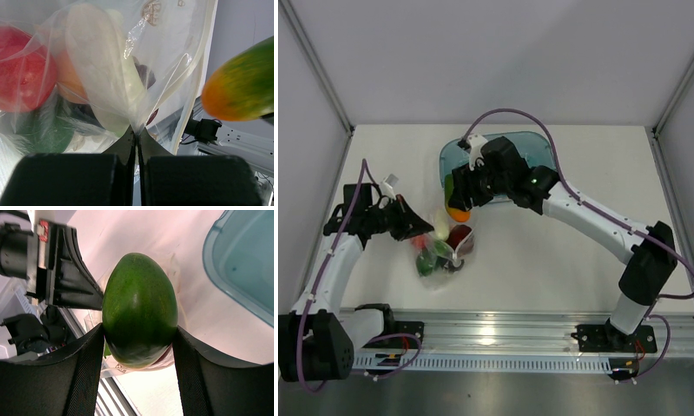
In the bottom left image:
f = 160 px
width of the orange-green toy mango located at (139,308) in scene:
6.2cm
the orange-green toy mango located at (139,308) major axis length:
9.9cm
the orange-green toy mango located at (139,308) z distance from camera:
11.6cm
